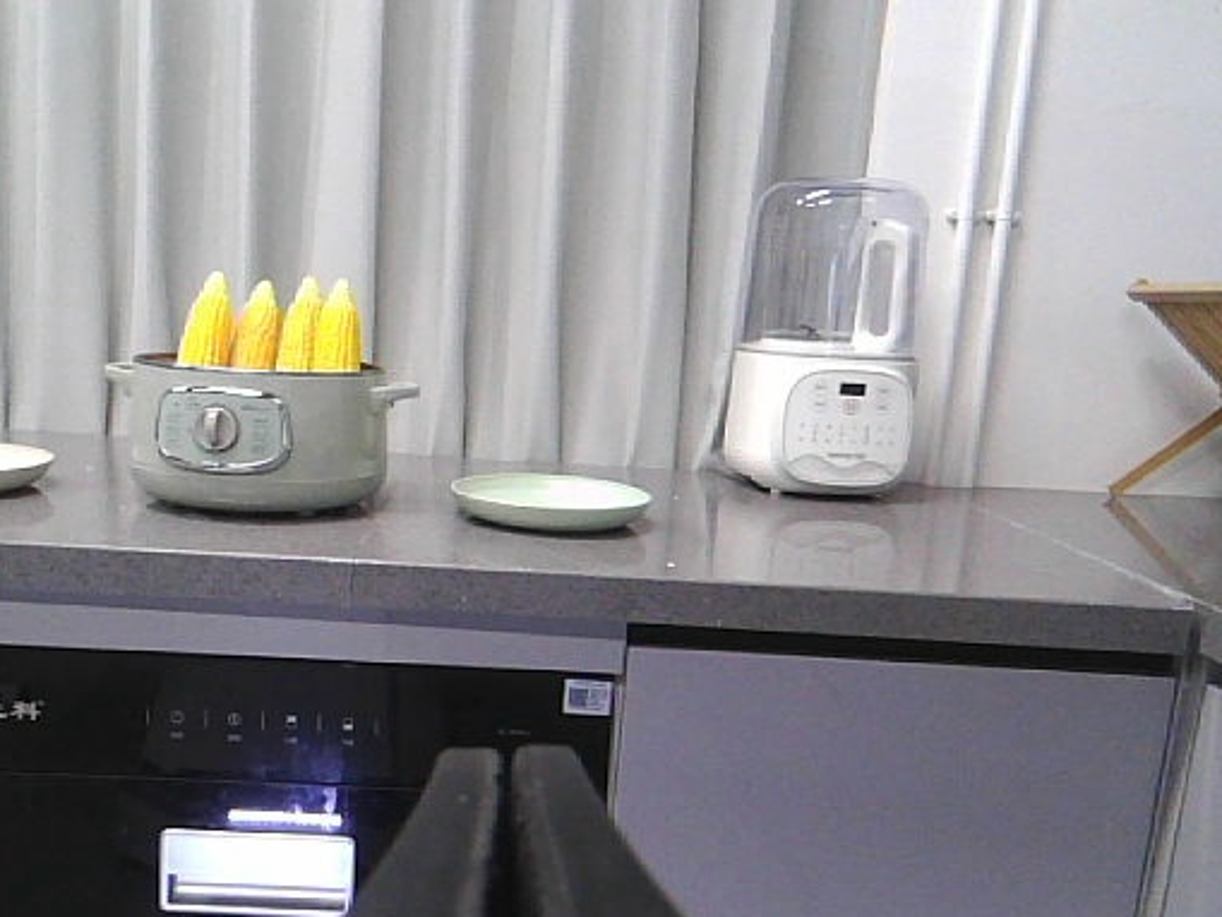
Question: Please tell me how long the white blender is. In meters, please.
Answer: ~0.36 m.

